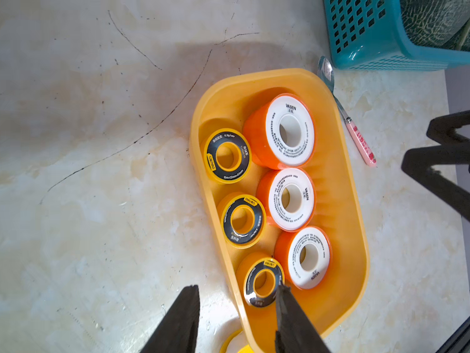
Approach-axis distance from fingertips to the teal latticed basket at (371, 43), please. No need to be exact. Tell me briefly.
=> 0.23 m forward.
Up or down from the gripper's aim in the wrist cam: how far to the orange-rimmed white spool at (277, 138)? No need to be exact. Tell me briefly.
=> That's 0.03 m up, gripper frame.
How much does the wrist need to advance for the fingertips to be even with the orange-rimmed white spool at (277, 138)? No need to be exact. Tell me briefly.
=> 0.13 m from the fingertips.
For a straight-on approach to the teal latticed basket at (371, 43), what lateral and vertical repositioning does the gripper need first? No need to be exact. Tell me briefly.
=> Slide 0.16 m right and 0.11 m up.
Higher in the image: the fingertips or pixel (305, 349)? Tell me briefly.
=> In the image, the fingertips appear higher than pixel (305, 349).
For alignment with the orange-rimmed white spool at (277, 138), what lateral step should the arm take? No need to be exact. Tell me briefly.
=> I'd say 0.04 m right.
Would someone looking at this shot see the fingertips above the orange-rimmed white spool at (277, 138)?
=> No.
